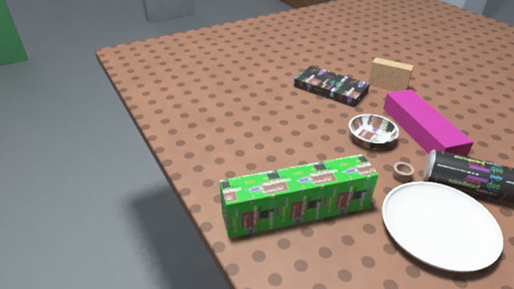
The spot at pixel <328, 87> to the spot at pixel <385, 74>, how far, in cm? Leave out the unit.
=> 13.6
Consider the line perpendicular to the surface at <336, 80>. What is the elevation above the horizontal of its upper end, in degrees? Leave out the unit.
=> 90
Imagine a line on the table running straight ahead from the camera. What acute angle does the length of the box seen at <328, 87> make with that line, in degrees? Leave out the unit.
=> 56
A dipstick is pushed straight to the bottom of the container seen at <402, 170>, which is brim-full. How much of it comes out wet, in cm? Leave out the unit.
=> 1.6
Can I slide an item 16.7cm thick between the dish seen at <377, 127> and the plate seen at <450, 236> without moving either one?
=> No
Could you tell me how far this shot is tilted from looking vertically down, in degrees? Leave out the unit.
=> 51
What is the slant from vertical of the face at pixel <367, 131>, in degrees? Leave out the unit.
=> 89
